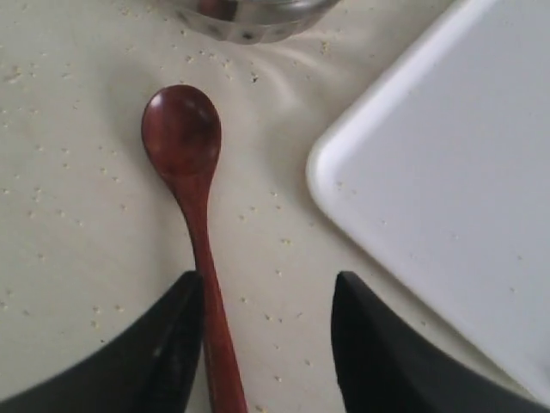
- Between point (510, 29) and point (39, 69), which is at greater depth?
- point (510, 29)
- Between point (200, 253) and point (544, 86), which is at greater depth?
- point (544, 86)
- is point (464, 231) closer than 400 mm to the camera
- yes
- Quick one: depth of point (258, 213)?
- 229 mm
- What depth does the camera see point (506, 161) at?
- 260 mm
